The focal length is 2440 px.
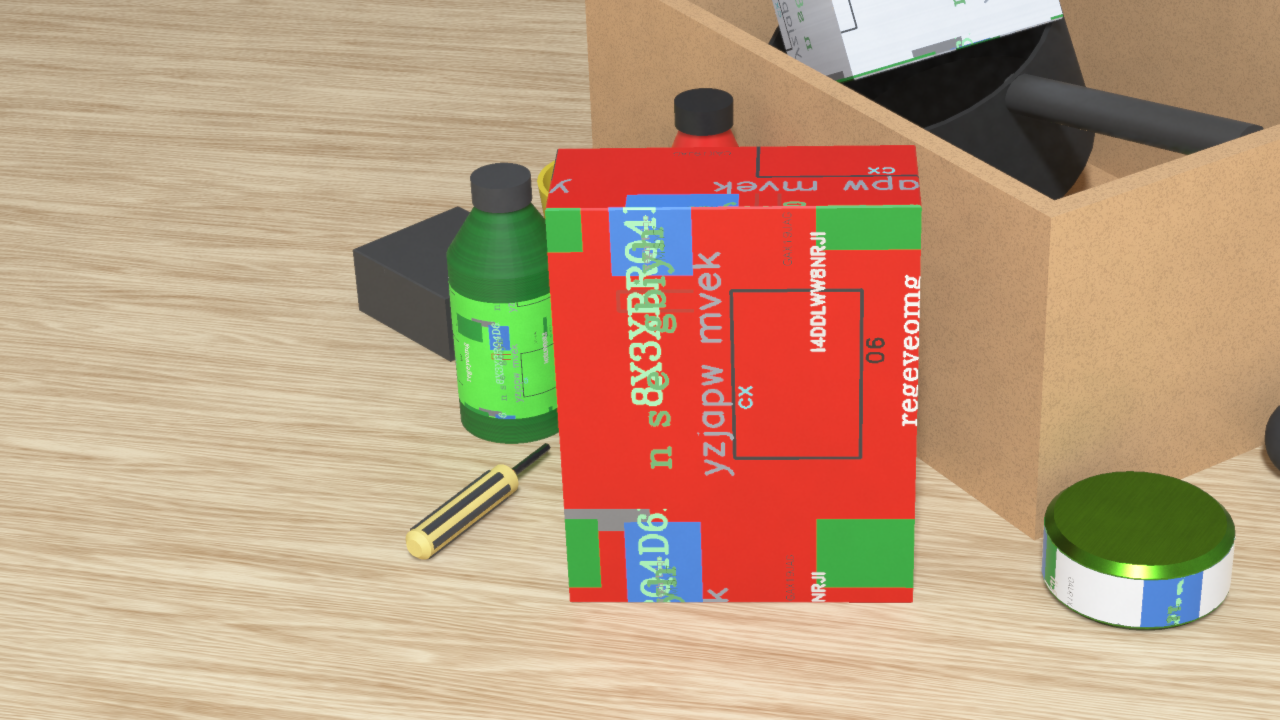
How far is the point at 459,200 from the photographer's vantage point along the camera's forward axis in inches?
58.60

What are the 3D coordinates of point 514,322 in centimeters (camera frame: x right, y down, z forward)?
(-6.2, -1.9, 120.7)

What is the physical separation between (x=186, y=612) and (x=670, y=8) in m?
0.41

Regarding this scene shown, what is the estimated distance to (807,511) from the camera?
108.7 cm

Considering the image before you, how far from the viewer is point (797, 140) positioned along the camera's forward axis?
1.23 meters

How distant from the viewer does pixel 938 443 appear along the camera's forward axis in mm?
1196

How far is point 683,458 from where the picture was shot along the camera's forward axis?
1.08 meters

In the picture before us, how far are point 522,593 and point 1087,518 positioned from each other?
260mm

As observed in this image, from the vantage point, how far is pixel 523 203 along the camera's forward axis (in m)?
1.20

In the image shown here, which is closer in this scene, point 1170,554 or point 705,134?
point 1170,554

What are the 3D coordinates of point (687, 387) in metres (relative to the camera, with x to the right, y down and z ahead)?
(0.021, 0.012, 1.059)

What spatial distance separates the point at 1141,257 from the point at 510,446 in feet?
1.10

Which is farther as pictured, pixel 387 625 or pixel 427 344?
pixel 427 344

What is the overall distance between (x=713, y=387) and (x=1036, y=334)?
154 mm

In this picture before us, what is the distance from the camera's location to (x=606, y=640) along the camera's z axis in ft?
3.59

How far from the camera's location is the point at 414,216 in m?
1.47

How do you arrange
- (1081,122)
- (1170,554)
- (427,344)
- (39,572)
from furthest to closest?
(427,344), (1081,122), (39,572), (1170,554)
